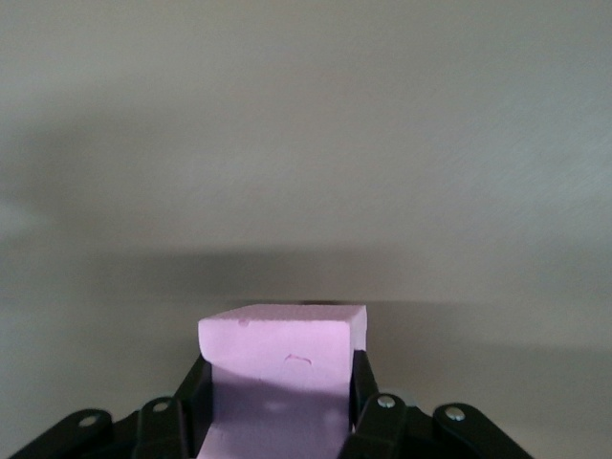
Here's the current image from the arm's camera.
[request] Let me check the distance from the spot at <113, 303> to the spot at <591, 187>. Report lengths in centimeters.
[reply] About 29.9 centimeters.
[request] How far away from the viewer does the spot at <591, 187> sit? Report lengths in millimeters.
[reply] 184 millimeters, roughly.
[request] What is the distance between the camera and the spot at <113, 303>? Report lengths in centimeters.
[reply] Roughly 25.9 centimeters from the viewpoint.
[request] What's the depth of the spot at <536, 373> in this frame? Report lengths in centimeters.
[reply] Maybe 19.3 centimeters.
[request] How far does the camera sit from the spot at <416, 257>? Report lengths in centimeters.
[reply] Estimated at 20.7 centimeters.
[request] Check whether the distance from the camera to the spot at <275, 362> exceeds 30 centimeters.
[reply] no
